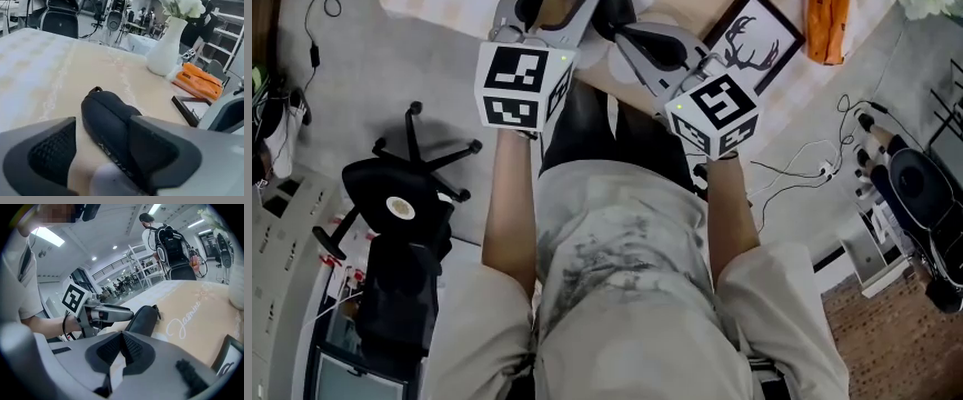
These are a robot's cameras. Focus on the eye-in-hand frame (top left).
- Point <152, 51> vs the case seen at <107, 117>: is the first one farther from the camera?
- yes
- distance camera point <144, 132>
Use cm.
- 8.2 centimetres
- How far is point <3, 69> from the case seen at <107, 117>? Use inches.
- 9.4 inches
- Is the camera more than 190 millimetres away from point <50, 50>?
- yes
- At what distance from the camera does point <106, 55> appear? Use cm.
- 41.5 centimetres
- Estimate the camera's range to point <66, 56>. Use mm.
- 311 millimetres
